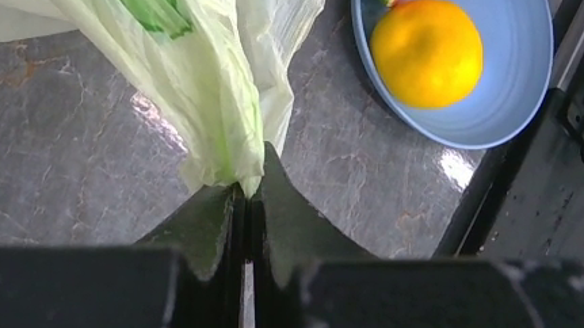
the glossy yellow toy fruit at <427, 45> width (real): 0.067 m.
the glossy yellow toy fruit at <427, 45> distance from viewpoint: 0.337 m.
